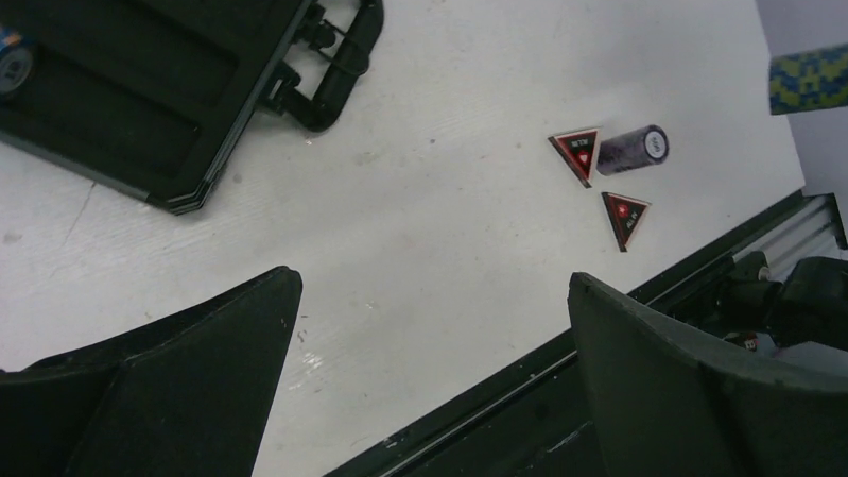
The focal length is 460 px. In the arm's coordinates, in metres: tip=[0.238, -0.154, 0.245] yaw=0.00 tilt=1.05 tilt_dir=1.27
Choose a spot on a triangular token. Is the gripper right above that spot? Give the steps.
Triangular token: pixel (626, 210)
Going straight down, the gripper lands at: (305, 273)
Gap right in the picture ~ 0.341 m
Gap up in the picture ~ 0.070 m
Picture right, in the arm's axes = (cos(yaw), sin(yaw)) = (cos(0.00), sin(0.00)) = (1.000, 0.000)
Picture up, in the arm's axes = (-sin(yaw), cos(yaw)) = (0.000, 1.000)
Move = gap right * picture right + gap up * picture up = 0.341 * (1.000, 0.000) + 0.070 * (0.000, 1.000) = (0.341, 0.070) m
Goal = tip + move = (0.238, -0.154) + (0.341, 0.070) = (0.579, -0.084) m
Distance to move = sqrt(0.341**2 + 0.070**2) = 0.348 m
Lined up (within 0.02 m)? 0.348 >= 0.02, so no
